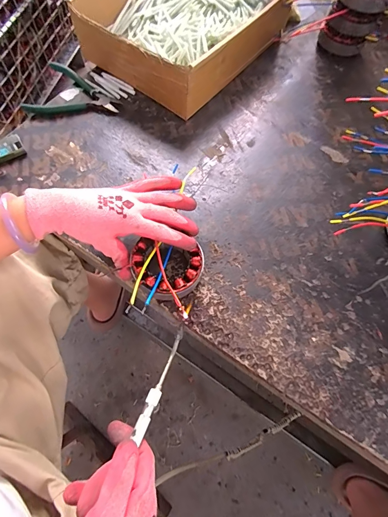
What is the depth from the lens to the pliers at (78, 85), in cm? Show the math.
Edge pixels: (20, 106), (103, 106)
Real span parallel to the image plane ≈ 13.8 cm
Apparent span = 103 - 20 = 83 px
Focal length ≈ 330 px
Depth = focal length × real span / apparent span = 330 × 13.8 / 83 = 54.9 cm
